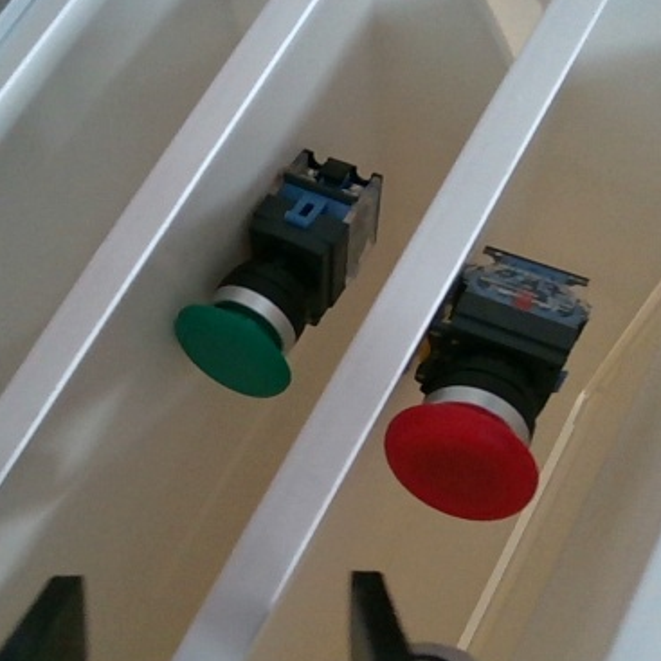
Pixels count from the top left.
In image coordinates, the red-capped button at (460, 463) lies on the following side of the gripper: right.
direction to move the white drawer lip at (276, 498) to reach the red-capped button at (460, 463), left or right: right
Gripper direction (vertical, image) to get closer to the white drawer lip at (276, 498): up.
